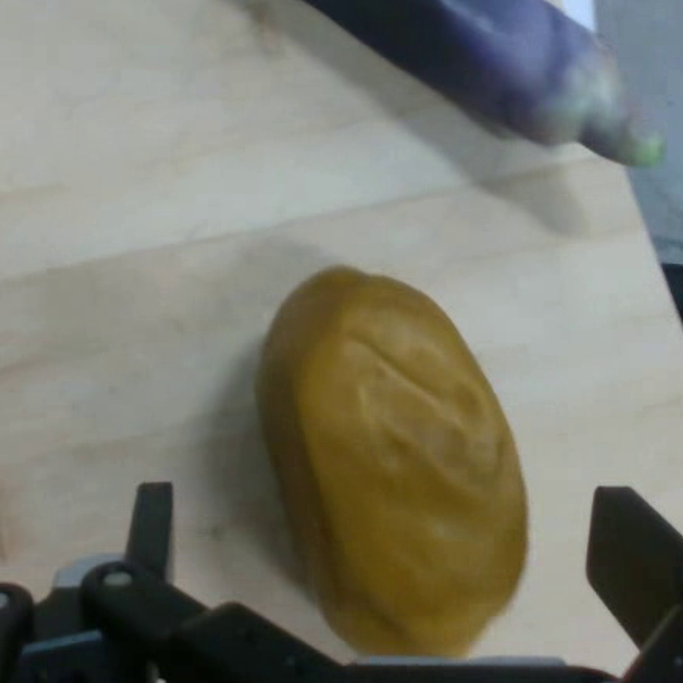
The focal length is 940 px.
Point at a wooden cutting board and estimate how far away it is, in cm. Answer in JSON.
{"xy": [81, 235], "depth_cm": 27.1}
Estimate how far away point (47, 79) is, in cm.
28.1
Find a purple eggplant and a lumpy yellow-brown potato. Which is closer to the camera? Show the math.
Purple eggplant: pixel (468, 41), depth ≈ 26.6 cm
Lumpy yellow-brown potato: pixel (398, 454), depth ≈ 20.6 cm
Depths: 20.6 < 26.6
Closer: lumpy yellow-brown potato
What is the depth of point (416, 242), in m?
0.282
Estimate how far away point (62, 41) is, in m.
0.284
